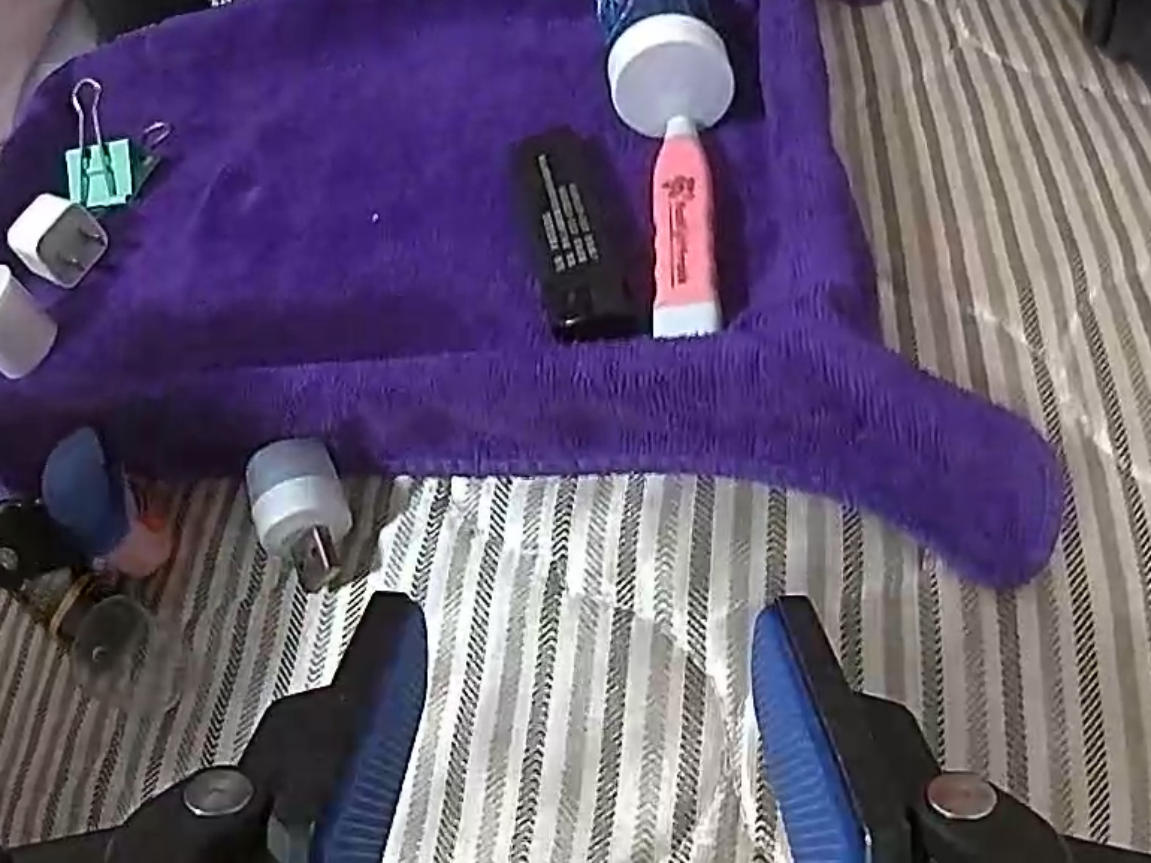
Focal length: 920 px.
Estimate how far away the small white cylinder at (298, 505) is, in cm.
21.6
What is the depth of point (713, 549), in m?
0.19
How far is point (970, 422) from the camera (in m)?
0.16
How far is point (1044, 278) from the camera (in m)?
0.21
